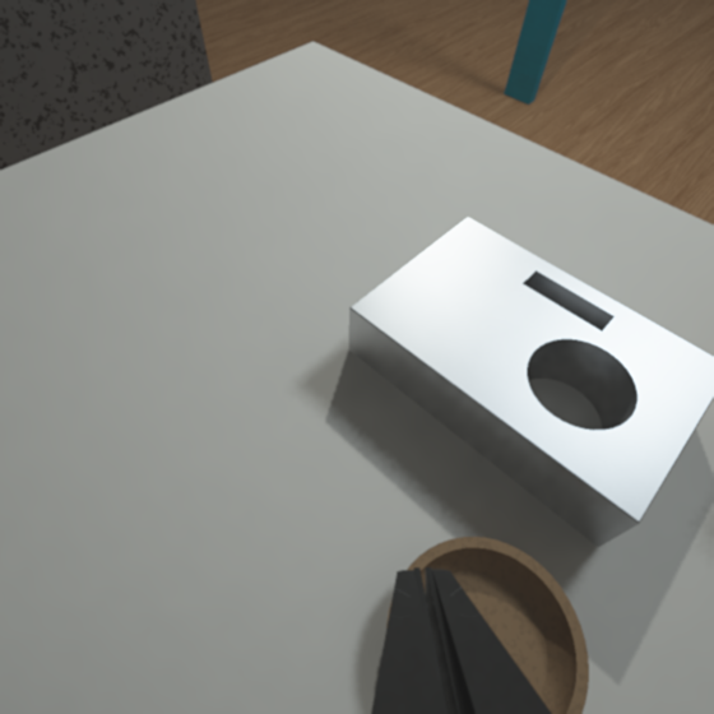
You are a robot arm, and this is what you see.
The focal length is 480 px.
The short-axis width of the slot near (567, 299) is 12 millimetres.
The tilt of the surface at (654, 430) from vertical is 90 degrees.
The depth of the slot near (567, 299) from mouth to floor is 11 millimetres.
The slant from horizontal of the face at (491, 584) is 0 degrees.
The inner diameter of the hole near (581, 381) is 42 millimetres.
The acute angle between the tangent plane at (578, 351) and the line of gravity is 0 degrees.
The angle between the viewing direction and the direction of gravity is 35 degrees.
